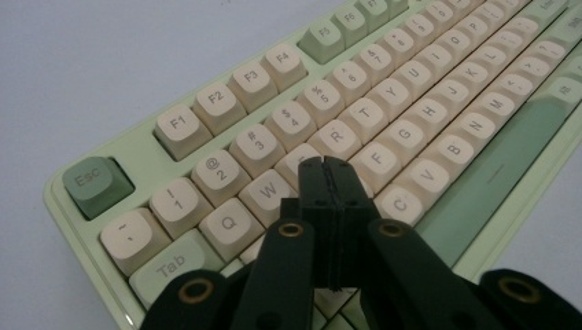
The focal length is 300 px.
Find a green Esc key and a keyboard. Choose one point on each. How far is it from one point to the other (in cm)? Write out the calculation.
Green Esc key: pixel (98, 184), depth ≈ 10.7 cm
Keyboard: pixel (424, 90), depth ≈ 14.7 cm
Gap in the image plane ≈ 14.3 cm
Depth gap = 14.7 - 10.7 = 4.0 cm
Straight-line distance = sqrt(gap in the image plane^2 + depth gap^2) = sqrt(14.3^2 + 4.0^2) = 14.8 cm
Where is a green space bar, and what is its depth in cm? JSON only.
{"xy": [453, 222], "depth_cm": 11.2}
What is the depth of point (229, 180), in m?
0.113
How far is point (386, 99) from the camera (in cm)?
13.7
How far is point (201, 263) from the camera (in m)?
0.100
